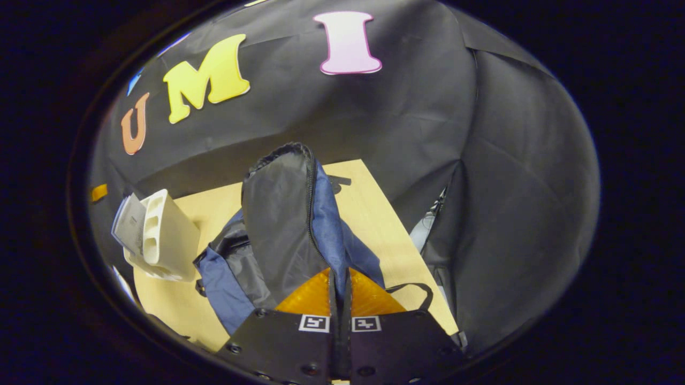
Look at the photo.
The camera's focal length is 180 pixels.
1. Depth of the small wooden table at x=369, y=214 from the viewer? Use centimeters.
46cm
2. Let me know the depth of the spot at x=255, y=316. Use centimeters.
6cm
3. Is distance camera to the spot at x=393, y=139 smaller than 100cm? True or false?
true
4. Which one is more in the foreground, the spot at x=214, y=316 or the spot at x=455, y=282?
the spot at x=214, y=316
5. The spot at x=457, y=251 and the spot at x=236, y=231: which one is nearer to the camera?
the spot at x=236, y=231
6. Depth reading at the spot at x=225, y=153? Use centimeters.
49cm
7. I need the actual distance from the spot at x=255, y=316 to the small wooden table at x=369, y=214, not the on-screen one. Use centimeters.
42cm
